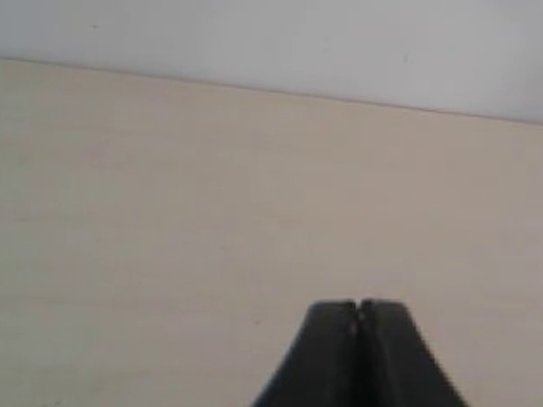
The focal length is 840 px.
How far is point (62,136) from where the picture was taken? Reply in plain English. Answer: Somewhere near 22.9 in.
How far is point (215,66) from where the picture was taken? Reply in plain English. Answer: Somewhere near 27.1 in.
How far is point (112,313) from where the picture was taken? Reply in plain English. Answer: Somewhere near 17.3 in.
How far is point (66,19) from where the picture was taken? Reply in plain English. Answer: Somewhere near 25.9 in.
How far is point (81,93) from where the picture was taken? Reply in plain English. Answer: Somewhere near 25.3 in.
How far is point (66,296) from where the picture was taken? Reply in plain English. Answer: Somewhere near 17.5 in.
